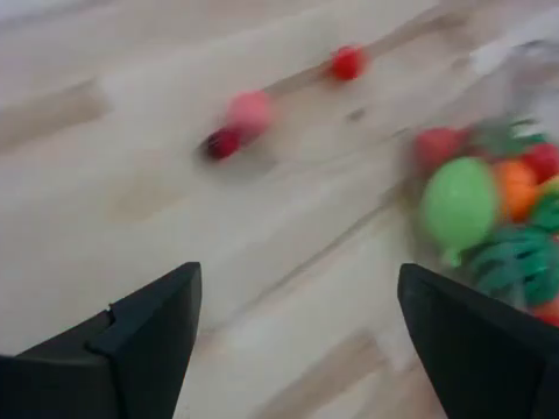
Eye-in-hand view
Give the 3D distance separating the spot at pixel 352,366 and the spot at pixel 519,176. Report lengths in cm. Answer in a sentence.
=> The spot at pixel 352,366 and the spot at pixel 519,176 are 19.4 centimetres apart.
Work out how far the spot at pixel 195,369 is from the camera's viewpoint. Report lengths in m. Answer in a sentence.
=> From the lens, the spot at pixel 195,369 is about 0.215 metres away.
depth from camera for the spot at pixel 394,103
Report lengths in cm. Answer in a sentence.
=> In this image, the depth of the spot at pixel 394,103 is roughly 31.5 centimetres.
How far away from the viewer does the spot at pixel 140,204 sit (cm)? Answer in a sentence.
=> Along the camera's viewing axis, the spot at pixel 140,204 is 22.1 centimetres out.
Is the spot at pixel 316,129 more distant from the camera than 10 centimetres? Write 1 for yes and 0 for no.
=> 1
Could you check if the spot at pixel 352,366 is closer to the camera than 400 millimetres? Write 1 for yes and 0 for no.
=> 1
